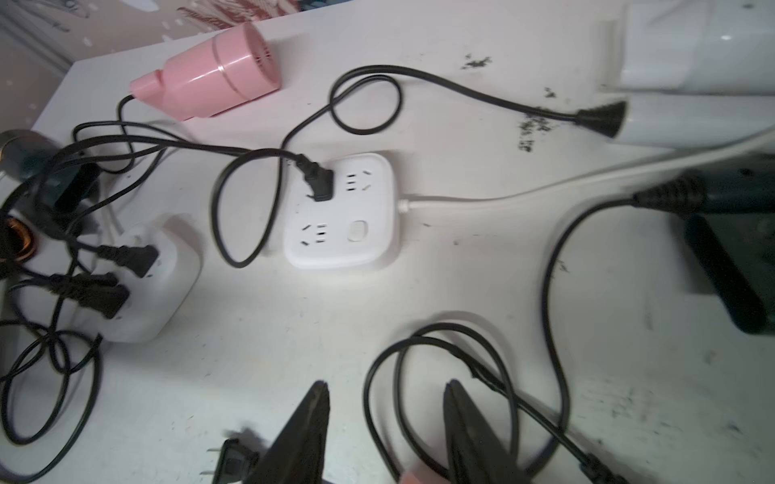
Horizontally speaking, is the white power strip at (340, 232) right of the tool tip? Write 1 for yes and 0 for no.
0
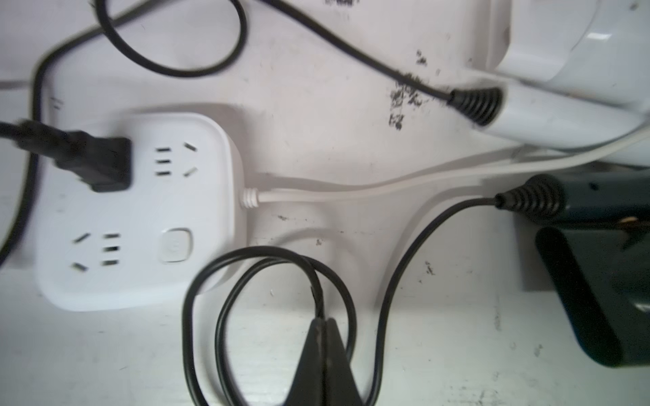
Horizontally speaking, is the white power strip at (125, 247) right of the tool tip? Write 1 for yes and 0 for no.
0
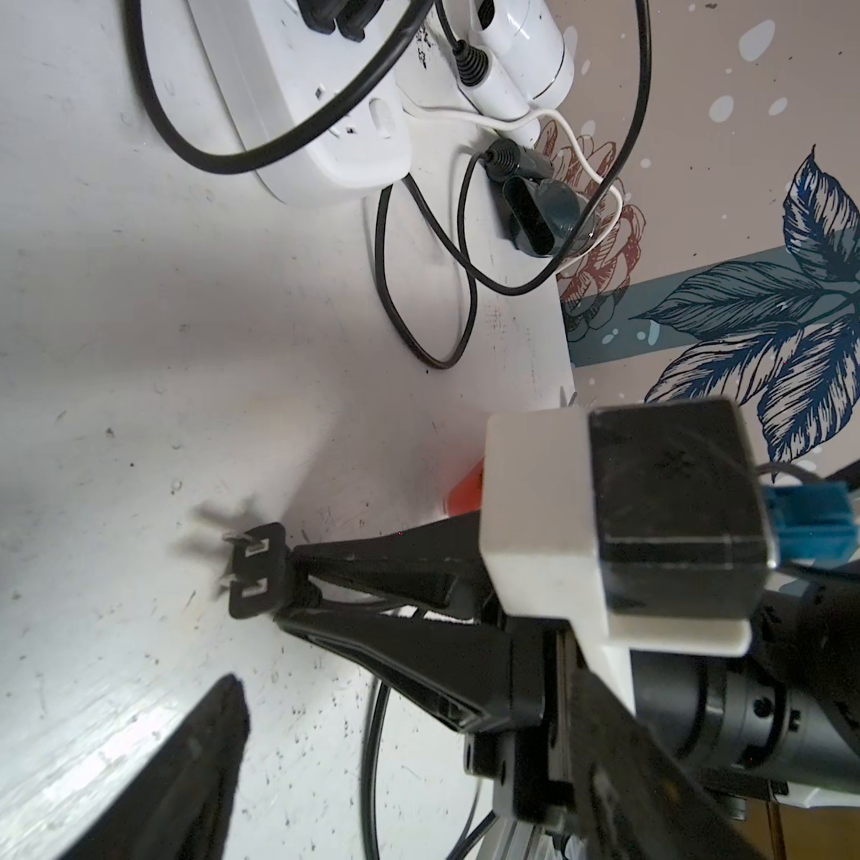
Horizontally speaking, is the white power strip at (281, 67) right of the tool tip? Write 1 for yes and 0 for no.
0
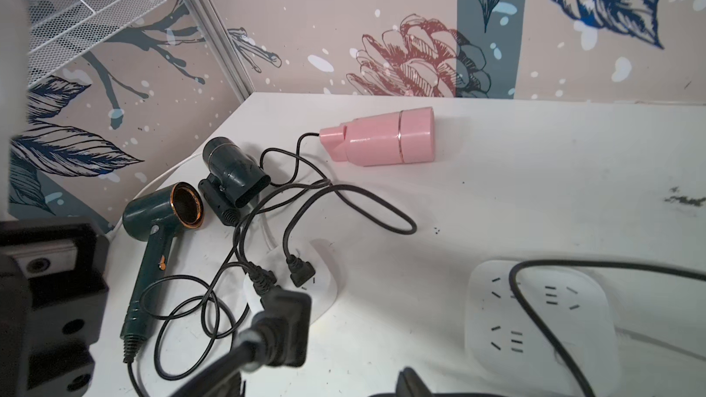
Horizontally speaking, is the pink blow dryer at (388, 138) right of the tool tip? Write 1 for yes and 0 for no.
1
